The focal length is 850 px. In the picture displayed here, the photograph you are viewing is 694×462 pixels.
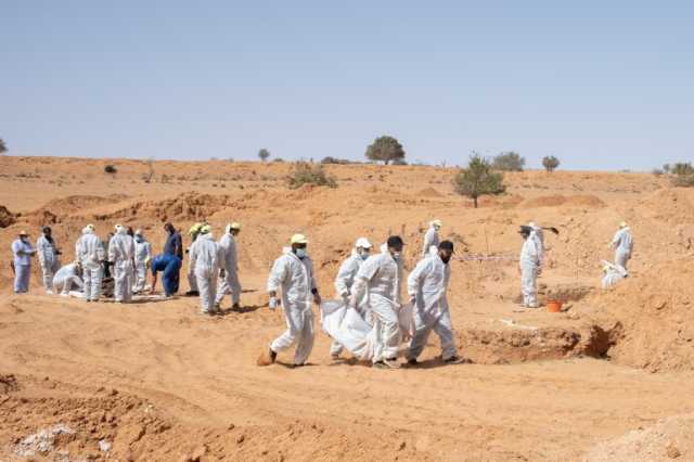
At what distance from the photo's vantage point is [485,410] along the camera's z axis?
8.28m

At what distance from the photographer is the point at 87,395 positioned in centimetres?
848

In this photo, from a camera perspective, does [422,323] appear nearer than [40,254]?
Yes

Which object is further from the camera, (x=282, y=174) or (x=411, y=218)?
(x=282, y=174)

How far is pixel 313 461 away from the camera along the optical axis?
680 centimetres

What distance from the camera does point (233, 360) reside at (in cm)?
1102

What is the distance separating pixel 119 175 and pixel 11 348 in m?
45.7

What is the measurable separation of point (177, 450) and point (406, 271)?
39.5 ft

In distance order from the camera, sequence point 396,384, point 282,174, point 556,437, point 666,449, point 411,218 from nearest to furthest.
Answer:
1. point 666,449
2. point 556,437
3. point 396,384
4. point 411,218
5. point 282,174

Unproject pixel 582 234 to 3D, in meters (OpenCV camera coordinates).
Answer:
(6.25, 0.10, 22.41)

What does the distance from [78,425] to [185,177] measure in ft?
158

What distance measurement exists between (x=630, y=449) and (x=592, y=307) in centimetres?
622

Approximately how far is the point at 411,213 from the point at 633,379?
692 inches

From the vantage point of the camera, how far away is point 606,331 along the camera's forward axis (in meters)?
11.6

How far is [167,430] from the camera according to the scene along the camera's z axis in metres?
7.73

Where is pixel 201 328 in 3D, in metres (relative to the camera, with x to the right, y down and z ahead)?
(-2.34, 1.55, 13.55)

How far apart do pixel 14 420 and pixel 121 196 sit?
1164 inches

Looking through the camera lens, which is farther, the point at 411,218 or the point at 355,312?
the point at 411,218

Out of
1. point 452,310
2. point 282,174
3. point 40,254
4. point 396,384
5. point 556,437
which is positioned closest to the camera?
point 556,437

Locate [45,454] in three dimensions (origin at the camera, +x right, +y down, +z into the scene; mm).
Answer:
(-2668, 1979, 7477)

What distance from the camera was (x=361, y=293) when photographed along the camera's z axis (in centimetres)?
1036

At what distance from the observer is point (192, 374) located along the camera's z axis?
398 inches

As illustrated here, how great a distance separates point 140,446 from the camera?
7.56m
